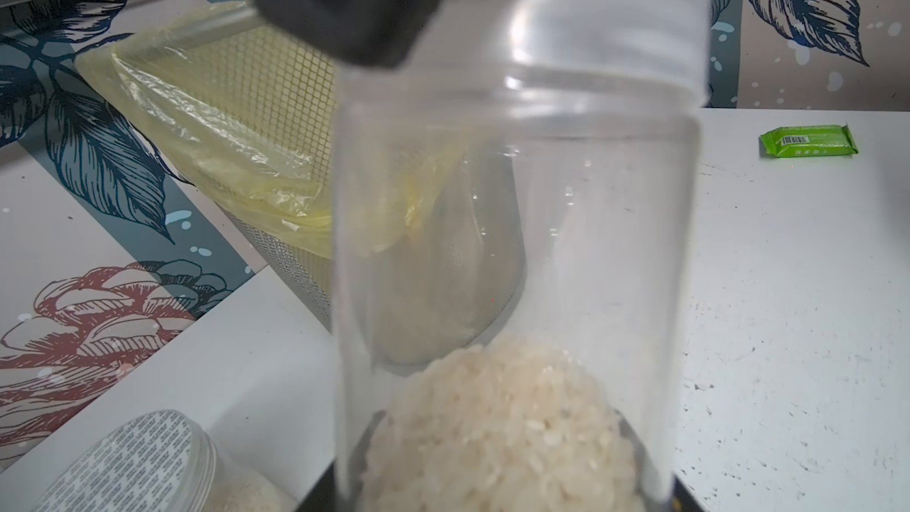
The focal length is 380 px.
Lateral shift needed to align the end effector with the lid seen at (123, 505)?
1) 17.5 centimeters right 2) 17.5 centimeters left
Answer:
2
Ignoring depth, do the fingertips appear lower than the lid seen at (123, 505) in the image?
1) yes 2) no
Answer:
2
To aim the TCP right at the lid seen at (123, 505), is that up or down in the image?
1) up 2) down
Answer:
2
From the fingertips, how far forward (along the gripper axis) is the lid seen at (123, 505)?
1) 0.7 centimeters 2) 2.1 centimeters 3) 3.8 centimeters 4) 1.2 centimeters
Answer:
3
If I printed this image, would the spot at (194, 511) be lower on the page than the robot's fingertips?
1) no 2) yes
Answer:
2
